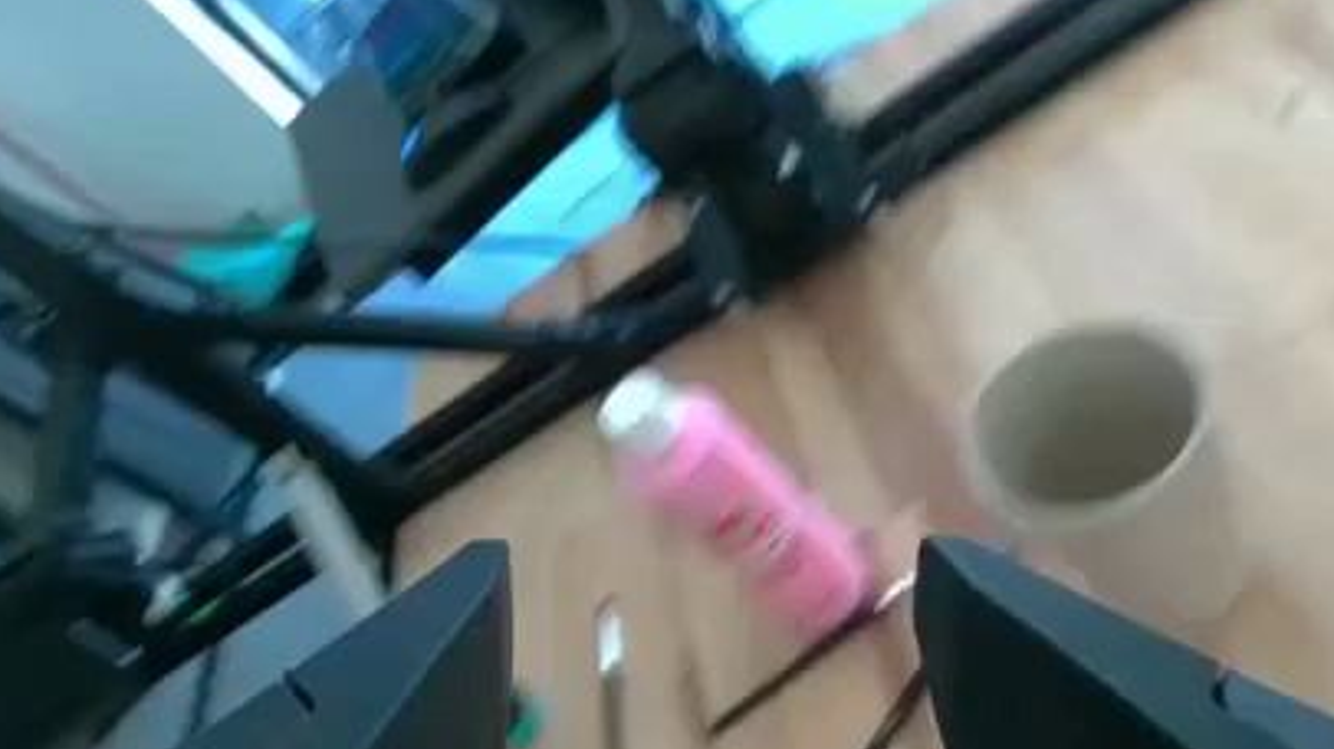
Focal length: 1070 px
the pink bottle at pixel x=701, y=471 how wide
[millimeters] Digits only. 47
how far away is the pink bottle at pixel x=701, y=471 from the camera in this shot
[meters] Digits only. 0.43
